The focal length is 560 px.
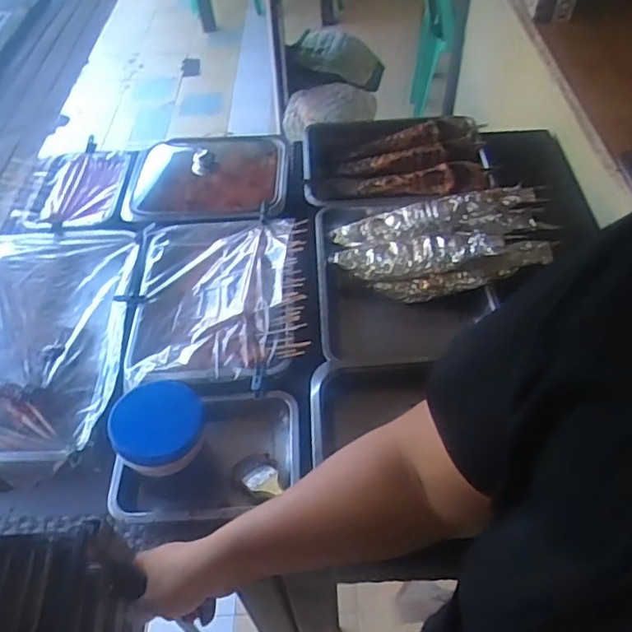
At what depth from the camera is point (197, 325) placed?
3.065ft

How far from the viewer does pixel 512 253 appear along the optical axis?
3.170 feet

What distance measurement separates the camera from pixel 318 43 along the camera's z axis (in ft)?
6.85

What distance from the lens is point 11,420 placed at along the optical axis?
0.83m

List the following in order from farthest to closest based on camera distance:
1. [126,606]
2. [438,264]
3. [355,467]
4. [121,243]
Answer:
[121,243] > [438,264] > [126,606] > [355,467]

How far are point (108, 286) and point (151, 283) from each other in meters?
0.09

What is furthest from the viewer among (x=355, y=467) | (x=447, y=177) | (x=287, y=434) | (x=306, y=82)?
(x=306, y=82)

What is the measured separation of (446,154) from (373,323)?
17.67 inches

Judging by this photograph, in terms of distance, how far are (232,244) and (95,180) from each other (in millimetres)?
432

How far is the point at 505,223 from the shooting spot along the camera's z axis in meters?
1.03

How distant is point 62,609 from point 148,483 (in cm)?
23.1

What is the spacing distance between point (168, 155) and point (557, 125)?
37.82 inches

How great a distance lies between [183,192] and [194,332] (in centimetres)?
39.2

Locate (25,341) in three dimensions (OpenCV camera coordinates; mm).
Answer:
(-478, 43, 923)

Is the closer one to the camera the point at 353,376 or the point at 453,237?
the point at 353,376

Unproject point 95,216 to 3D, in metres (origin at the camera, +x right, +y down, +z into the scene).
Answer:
(-0.448, -0.203, 1.139)

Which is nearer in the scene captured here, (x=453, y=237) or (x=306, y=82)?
(x=453, y=237)

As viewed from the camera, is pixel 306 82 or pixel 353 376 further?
pixel 306 82

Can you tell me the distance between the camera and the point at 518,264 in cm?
96.8

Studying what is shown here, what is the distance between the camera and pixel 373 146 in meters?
1.30

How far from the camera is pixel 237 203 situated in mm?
1279

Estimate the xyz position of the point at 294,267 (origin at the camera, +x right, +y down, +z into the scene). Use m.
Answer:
(-0.038, -0.086, 0.989)

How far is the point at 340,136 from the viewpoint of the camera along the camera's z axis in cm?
128.9
